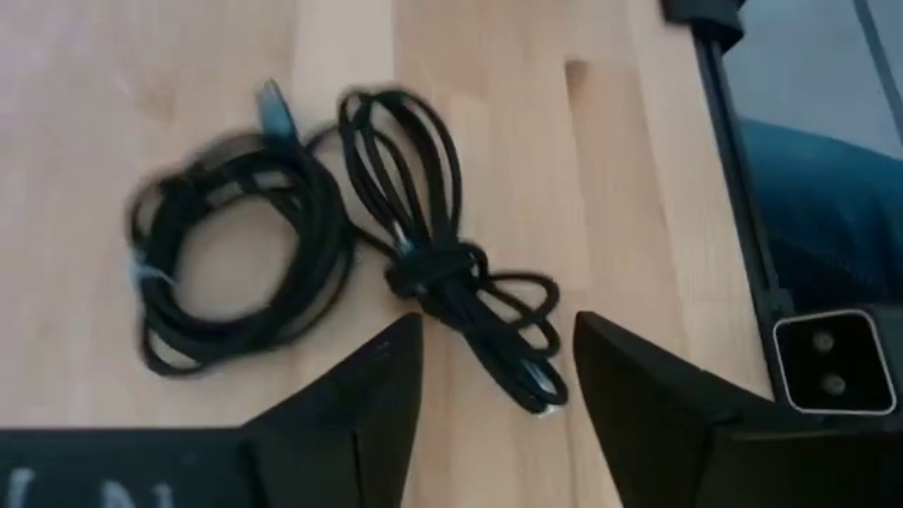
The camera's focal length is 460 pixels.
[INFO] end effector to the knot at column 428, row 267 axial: 0.06m
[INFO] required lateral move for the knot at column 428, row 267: Left
